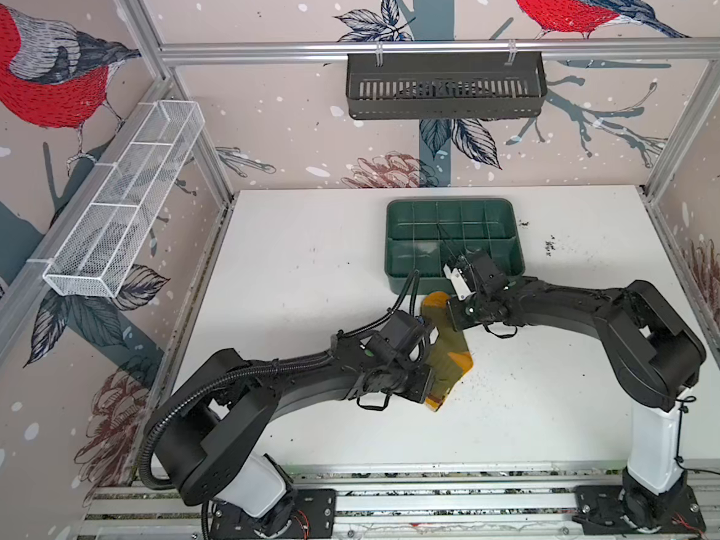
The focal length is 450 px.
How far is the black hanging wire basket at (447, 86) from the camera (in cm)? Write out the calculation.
Opposite edges: (447, 51), (447, 120)
True size ≈ 16.5 cm
Apparent size = 120 - 51 = 69 px
Distance = focal length * true size / apparent size = 450 * 16.5 / 69 = 107.6 cm
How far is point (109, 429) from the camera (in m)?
0.81
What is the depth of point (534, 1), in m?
0.90
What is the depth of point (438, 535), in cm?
72.7
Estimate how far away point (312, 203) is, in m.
1.23
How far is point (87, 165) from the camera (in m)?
0.77
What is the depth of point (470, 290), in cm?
80.7
